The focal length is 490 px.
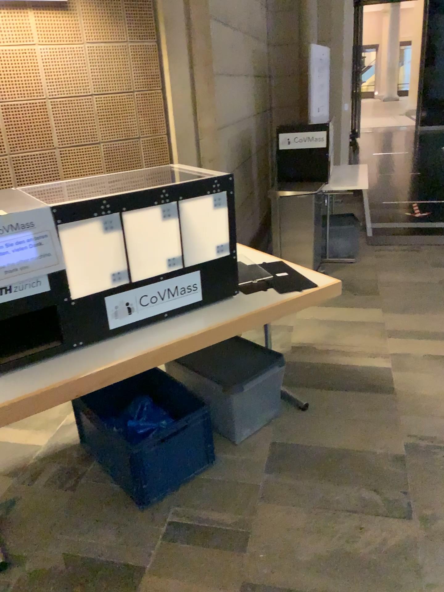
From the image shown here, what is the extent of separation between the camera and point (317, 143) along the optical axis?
4328mm

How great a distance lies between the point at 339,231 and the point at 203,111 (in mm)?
2122

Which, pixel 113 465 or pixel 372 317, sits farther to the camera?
pixel 372 317

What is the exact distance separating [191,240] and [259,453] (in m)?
1.05

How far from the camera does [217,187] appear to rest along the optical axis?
1886 mm

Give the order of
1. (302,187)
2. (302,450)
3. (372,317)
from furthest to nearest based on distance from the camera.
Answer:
(302,187) > (372,317) > (302,450)

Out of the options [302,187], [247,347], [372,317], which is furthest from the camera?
[302,187]

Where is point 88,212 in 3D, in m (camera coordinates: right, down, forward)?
(-0.44, -0.26, 1.64)

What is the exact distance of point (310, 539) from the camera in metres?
1.82

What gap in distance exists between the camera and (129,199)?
1701 mm

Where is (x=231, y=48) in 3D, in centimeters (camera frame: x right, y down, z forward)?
(9, -211, 431)

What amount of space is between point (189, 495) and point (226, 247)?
1043mm

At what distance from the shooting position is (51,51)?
250 centimetres

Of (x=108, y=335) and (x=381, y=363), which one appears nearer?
(x=108, y=335)

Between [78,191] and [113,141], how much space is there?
1.13 meters

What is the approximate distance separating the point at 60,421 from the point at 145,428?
2.47 feet

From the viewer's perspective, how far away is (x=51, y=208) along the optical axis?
1.57 m

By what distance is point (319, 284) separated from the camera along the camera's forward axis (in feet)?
7.02

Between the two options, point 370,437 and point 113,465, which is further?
point 370,437

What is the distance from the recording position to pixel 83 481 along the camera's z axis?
7.18 feet

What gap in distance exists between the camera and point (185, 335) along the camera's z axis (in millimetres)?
1830

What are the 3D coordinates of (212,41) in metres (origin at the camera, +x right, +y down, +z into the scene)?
(-0.07, -2.03, 4.03)

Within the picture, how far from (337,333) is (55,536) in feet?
6.79
